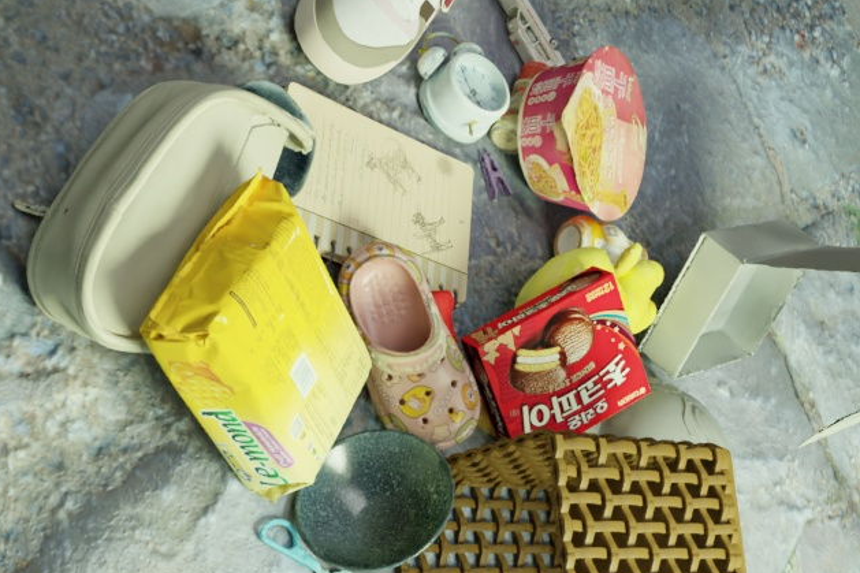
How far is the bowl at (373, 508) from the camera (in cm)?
106.6
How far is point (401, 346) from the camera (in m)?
1.066
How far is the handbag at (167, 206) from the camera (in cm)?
99.4
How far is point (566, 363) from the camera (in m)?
1.167
